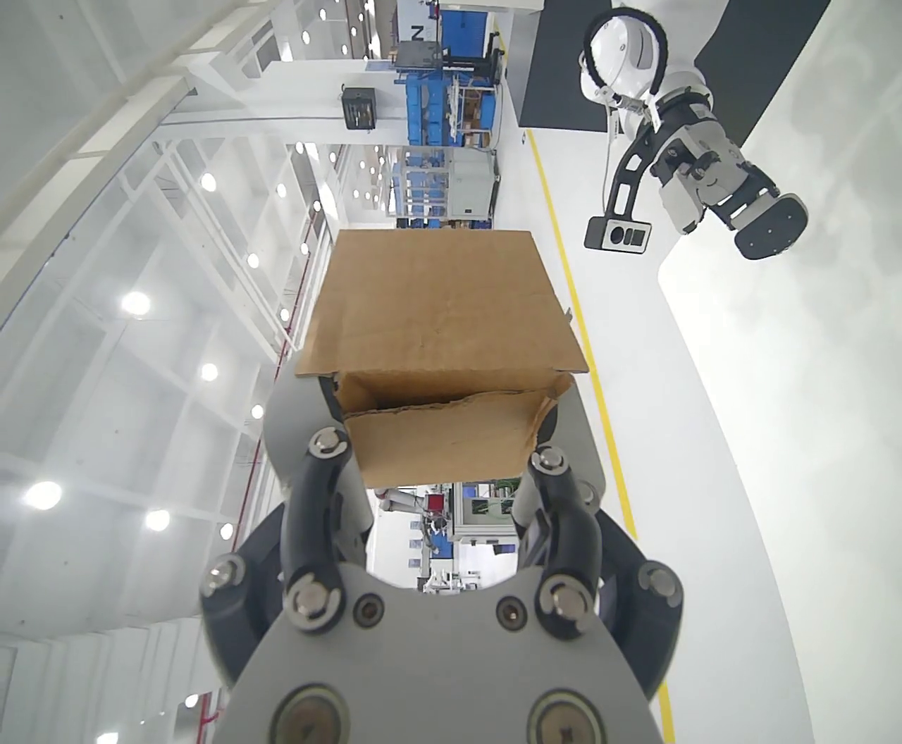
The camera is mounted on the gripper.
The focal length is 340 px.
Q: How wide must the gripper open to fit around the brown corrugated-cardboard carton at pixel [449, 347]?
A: 8.4 centimetres.
